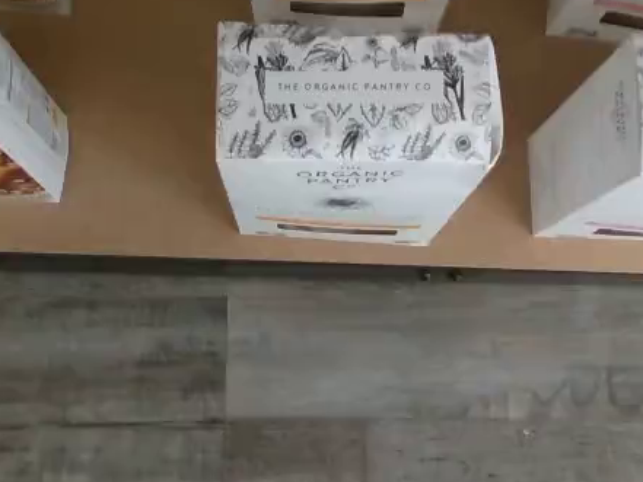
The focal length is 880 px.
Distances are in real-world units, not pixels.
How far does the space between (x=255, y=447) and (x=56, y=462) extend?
13.5 centimetres

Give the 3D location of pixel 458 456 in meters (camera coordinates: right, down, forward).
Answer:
(0.093, 0.146, 0.602)

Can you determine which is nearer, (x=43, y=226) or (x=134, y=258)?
(x=43, y=226)

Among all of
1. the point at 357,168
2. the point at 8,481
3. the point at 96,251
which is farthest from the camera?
the point at 8,481

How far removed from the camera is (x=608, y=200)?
0.438 m

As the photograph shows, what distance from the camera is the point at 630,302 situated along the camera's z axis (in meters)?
0.625

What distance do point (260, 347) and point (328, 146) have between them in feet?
0.880

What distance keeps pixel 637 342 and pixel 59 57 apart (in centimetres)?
43.8

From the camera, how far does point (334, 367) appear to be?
0.612 m

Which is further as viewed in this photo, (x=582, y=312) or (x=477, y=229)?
(x=582, y=312)

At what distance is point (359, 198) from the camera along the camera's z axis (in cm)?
43.5

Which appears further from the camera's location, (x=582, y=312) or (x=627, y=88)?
(x=582, y=312)

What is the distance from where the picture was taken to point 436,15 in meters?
0.549

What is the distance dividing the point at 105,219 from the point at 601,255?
0.313 m

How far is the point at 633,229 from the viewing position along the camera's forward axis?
50.7 cm

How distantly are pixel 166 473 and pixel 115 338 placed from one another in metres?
0.099

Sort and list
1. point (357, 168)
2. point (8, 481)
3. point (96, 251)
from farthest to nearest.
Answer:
point (8, 481)
point (96, 251)
point (357, 168)

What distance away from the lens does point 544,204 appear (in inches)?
20.86

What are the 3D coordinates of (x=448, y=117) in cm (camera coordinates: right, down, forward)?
(5.4, -5.3, 37.5)

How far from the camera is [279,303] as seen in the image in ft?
2.035

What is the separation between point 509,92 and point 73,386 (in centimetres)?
35.5

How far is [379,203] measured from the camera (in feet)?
1.447

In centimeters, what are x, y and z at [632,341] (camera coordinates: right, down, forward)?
(21.5, 7.0, 62.0)
